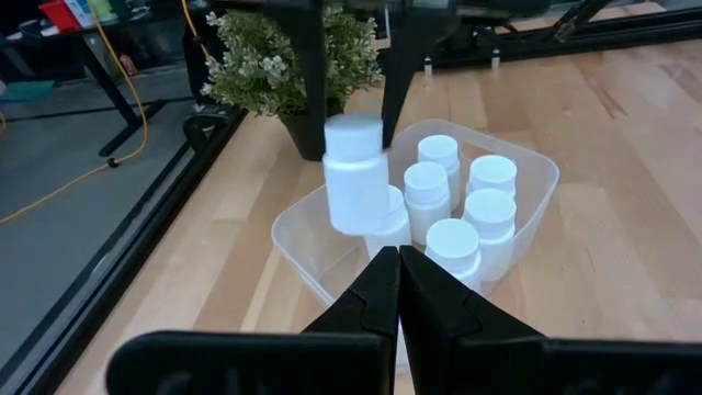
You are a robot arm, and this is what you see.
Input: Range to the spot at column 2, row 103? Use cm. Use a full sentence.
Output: The spot at column 2, row 103 has a depth from the camera of 353.3 cm.
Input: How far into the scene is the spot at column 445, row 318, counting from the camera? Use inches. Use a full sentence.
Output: Relative to the camera, the spot at column 445, row 318 sits at a depth of 2.5 in.
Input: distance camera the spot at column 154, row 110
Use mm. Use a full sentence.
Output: From the lens, the spot at column 154, row 110 is about 2757 mm away.
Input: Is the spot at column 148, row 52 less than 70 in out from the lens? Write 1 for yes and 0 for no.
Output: 0
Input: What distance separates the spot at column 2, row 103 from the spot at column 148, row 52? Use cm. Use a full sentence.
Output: The Euclidean distance from the spot at column 2, row 103 to the spot at column 148, row 52 measures 170.2 cm.
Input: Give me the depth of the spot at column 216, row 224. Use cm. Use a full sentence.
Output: Relative to the camera, the spot at column 216, row 224 sits at a depth of 40.8 cm.
